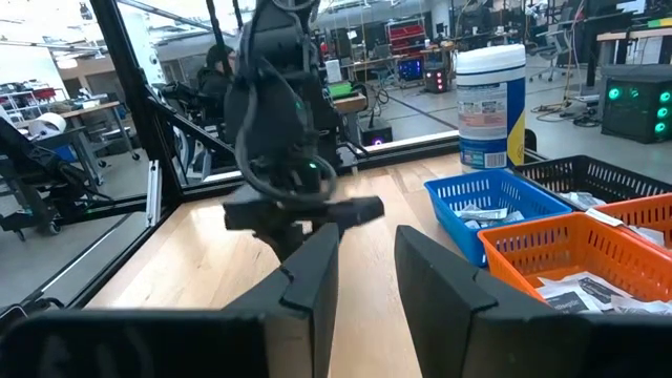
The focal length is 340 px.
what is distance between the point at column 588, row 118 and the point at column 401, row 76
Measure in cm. Looks like 220.3 centimeters.
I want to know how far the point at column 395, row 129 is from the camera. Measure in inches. The depth is 127.3 inches.
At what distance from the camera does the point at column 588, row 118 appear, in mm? The depth is 3003 millimeters.
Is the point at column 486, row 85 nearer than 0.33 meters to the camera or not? Nope.
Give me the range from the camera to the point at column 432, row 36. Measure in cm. Depth: 428.5 centimeters.
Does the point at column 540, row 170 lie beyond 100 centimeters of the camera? Nope.
